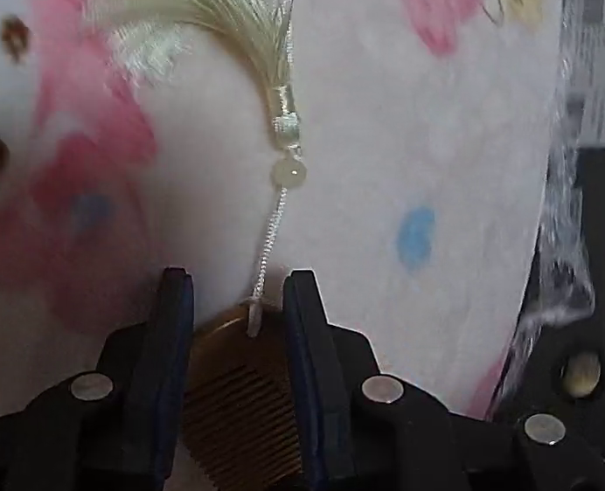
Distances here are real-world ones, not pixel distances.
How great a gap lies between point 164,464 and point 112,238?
0.163 ft

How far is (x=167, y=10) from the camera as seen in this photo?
10.5 centimetres

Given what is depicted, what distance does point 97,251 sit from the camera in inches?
4.11

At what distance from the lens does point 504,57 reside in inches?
7.07

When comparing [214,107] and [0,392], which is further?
[214,107]

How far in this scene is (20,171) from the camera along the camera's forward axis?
0.09m

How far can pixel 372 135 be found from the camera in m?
0.14

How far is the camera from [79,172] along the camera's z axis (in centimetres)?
9.9

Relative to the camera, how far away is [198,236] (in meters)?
0.12

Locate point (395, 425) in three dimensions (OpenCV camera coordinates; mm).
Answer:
(15, 28, 79)

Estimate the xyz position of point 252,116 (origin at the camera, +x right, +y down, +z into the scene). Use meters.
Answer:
(-0.012, -0.030, 0.122)

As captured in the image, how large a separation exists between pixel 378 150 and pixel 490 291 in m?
0.08

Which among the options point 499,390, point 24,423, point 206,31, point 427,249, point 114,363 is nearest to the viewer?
point 24,423

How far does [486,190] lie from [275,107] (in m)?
0.09

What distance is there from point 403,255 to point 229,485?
0.269 feet

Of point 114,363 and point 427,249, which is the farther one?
point 427,249

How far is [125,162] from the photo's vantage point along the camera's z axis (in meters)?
0.10

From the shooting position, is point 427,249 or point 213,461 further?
point 427,249

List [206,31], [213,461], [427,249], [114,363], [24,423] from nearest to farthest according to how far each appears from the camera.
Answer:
[24,423] < [114,363] < [206,31] < [213,461] < [427,249]

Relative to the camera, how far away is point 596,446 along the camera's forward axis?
7.08 inches

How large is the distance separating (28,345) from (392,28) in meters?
0.12

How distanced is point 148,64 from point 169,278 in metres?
0.04

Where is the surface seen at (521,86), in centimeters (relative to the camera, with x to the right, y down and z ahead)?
(8.5, -5.7, 18.8)
